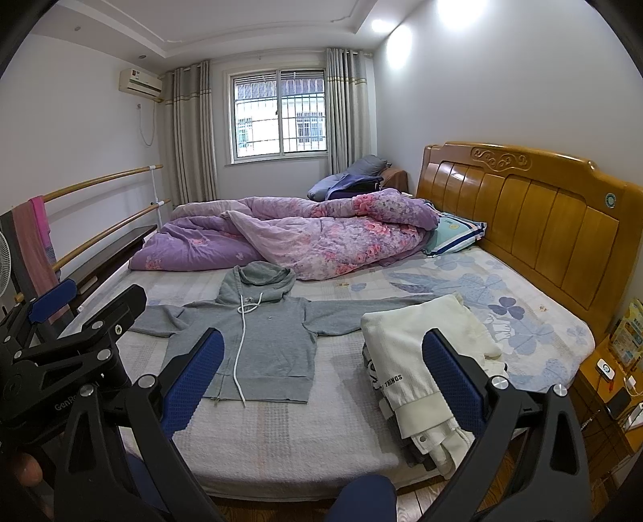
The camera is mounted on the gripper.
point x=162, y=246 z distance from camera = 1170 millimeters
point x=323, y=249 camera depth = 1065 millimeters
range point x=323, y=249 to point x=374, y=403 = 696 millimeters
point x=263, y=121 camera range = 3221 millimeters
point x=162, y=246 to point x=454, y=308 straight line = 1364 millimeters
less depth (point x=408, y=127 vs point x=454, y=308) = Point x=454, y=308
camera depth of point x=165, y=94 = 2535 millimeters
